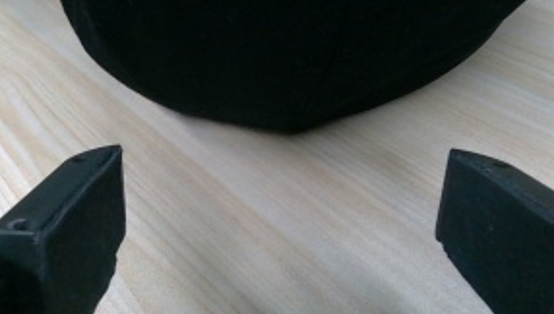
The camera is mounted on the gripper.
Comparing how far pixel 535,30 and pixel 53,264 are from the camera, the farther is pixel 535,30.
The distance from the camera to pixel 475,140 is 6in.
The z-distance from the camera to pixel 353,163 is 6in.
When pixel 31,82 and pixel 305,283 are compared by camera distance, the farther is pixel 31,82.
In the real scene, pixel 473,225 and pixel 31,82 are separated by 7in, point to point.
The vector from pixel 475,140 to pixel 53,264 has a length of 6in.
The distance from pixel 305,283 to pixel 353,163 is 2in.
